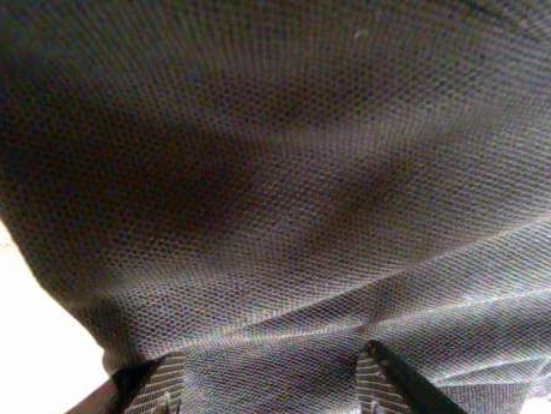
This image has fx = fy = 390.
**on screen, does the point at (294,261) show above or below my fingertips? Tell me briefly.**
The point at (294,261) appears above the fingertips in the 2D image.

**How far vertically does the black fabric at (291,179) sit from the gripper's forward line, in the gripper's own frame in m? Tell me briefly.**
Should be 0.050 m up.

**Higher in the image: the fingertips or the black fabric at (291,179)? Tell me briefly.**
In the image, the black fabric at (291,179) appears higher than the fingertips.

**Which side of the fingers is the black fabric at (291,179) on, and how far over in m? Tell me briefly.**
About 0.004 m to the right, I think.

